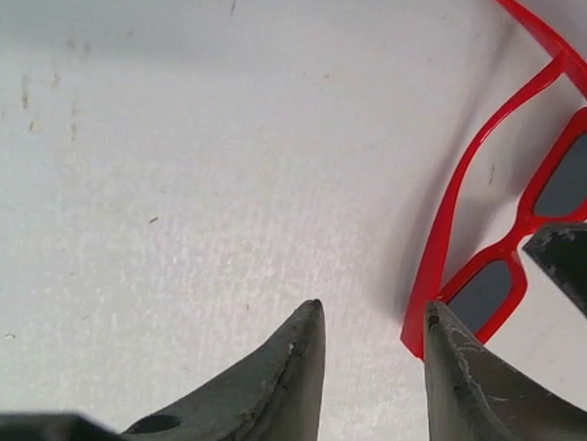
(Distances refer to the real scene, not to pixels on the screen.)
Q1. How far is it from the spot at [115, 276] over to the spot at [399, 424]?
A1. It's about 18.8cm.

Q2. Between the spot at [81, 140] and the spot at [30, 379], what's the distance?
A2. It comes to 9.1cm.

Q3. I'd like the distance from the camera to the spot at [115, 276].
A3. 21.1cm.

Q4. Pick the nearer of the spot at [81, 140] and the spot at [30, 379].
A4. Should be the spot at [81, 140].

